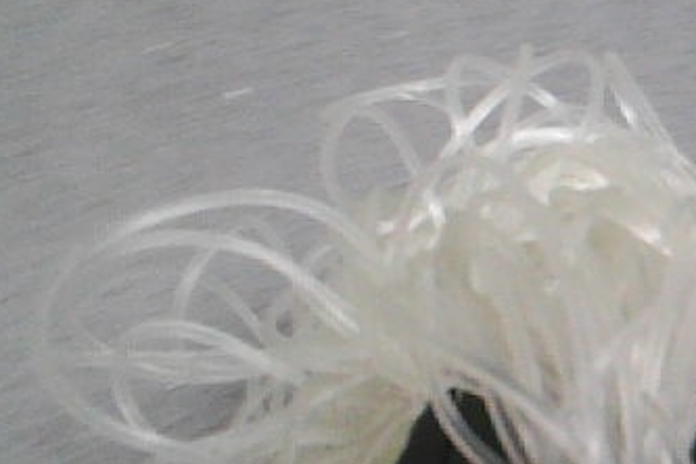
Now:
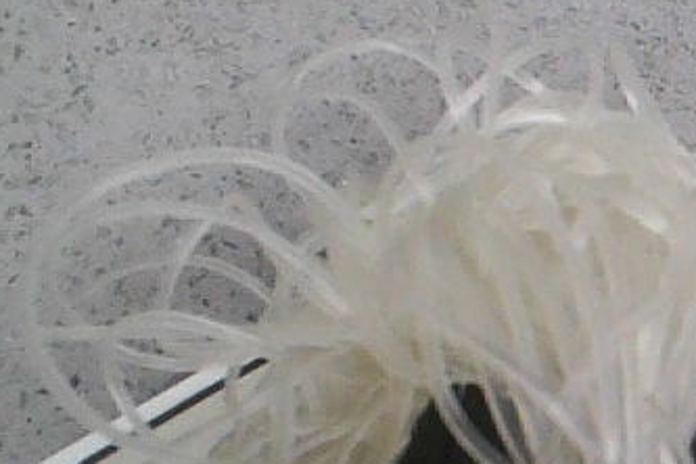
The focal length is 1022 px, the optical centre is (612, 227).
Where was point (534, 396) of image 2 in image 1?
moved
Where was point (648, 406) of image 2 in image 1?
moved
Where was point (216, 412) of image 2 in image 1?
hidden
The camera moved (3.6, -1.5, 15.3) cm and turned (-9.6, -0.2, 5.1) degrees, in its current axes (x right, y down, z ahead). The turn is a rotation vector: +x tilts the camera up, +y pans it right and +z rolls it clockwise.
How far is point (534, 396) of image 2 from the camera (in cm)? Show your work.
In image 1: it moved, so can't triangulate
Depth ≈ 10.3 cm
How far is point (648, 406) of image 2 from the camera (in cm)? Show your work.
In image 1: it moved, so can't triangulate
Depth ≈ 10.4 cm
